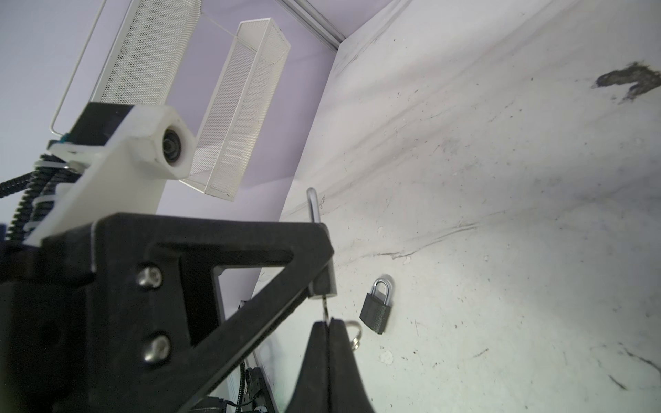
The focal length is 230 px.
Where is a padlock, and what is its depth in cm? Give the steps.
Position in the image: (375, 311)
Endpoints: (364, 300), (390, 309)
Size in pixels = √((390 - 364)² + (309 - 300)²) = 28 px
True size ≈ 3.0 cm
Distance from the camera = focal length · true size / size in pixels = 230 · 3.0 / 28 = 24.6 cm
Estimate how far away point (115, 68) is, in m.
0.42
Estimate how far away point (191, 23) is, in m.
0.43
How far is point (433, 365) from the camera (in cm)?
19.9
